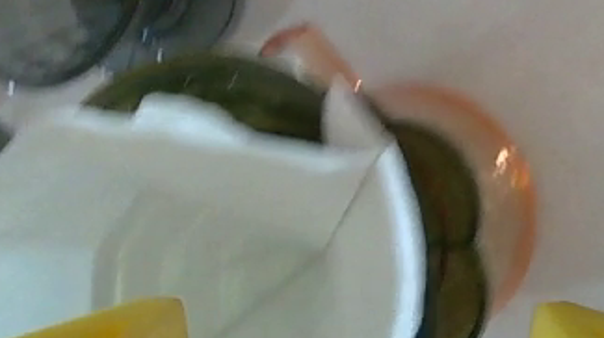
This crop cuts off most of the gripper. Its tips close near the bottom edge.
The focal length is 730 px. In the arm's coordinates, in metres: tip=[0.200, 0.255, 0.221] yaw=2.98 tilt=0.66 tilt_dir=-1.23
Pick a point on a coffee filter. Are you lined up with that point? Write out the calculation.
Coffee filter: at (184, 221)
Spot straight below the gripper: (420, 291)
Gap right in the image ≈ -0.070 m
Gap up in the image ≈ 0.006 m
Image right, in the arm's axes = (cos(yaw), sin(yaw)) = (cos(2.98), sin(2.98)) = (-0.987, 0.161)
Image up, in the arm's axes = (-sin(yaw), cos(yaw)) = (-0.161, -0.987)
Move = gap right × image right + gap up × image up = -0.070 × (-0.987, 0.161) + 0.006 × (-0.161, -0.987) = (0.068, -0.017) m
New position = tip + move = (0.200, 0.255) + (0.068, -0.017) = (0.268, 0.238) m
Length of the move = √(0.068² + (-0.017)²) = 0.070 m
Lined up (within 0.02 m)? 0.070 ≥ 0.02, so no
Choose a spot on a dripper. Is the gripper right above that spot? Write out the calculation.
Dripper: at (437, 194)
Spot straight below the gripper: (420, 291)
Gap right in the image ≈ -0.019 m, after correcting for the viewing angle (in raw pixels, the point is right of the landing spot)
Gap up in the image ≈ 0.011 m
Image right, in the arm's axes = (cos(yaw), sin(yaw)) = (cos(2.98), sin(2.98)) = (-0.987, 0.161)
Image up, in the arm's axes = (-sin(yaw), cos(yaw)) = (-0.161, -0.987)
Move = gap right × image right + gap up × image up = -0.019 × (-0.987, 0.161) + 0.011 × (-0.161, -0.987) = (0.017, -0.014) m
New position = tip + move = (0.200, 0.255) + (0.017, -0.014) = (0.217, 0.241) m
Length of the move = √(0.017² + (-0.014)²) = 0.022 m
Lined up (within 0.02 m)? 0.022 ≥ 0.02, so no
